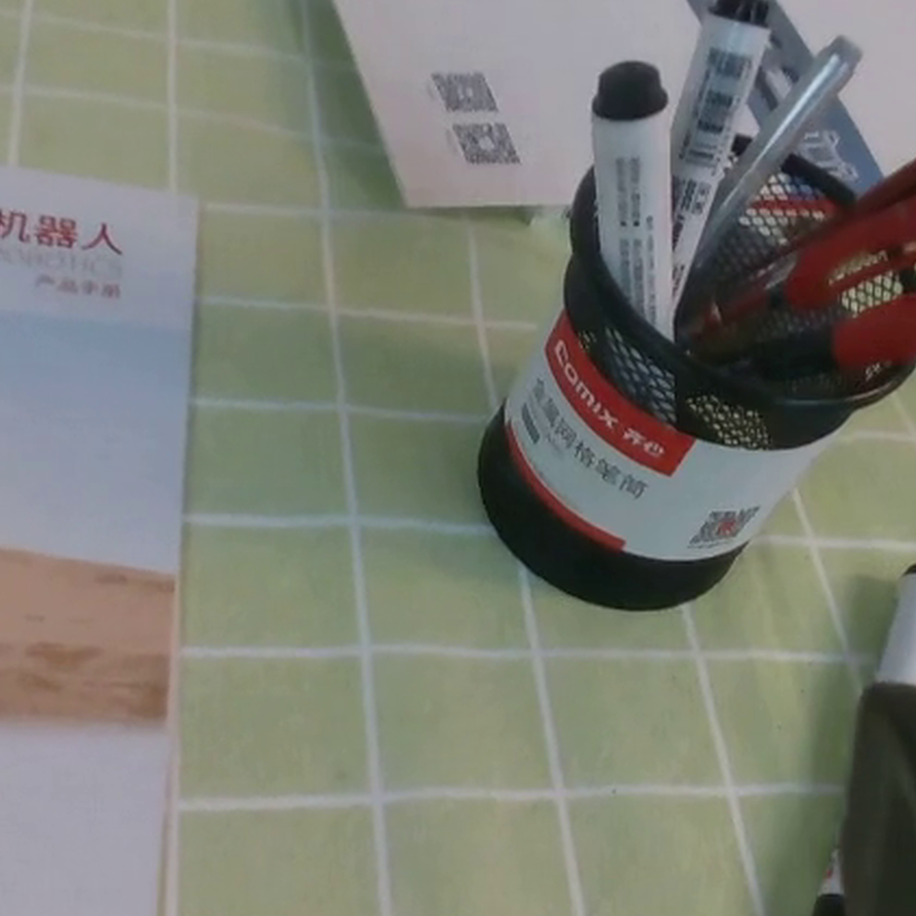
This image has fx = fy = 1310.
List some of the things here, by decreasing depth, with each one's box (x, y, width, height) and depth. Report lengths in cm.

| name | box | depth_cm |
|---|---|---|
| silver pen | [692, 37, 170, 231] | 32.5 |
| white marker | [592, 61, 80, 281] | 27.3 |

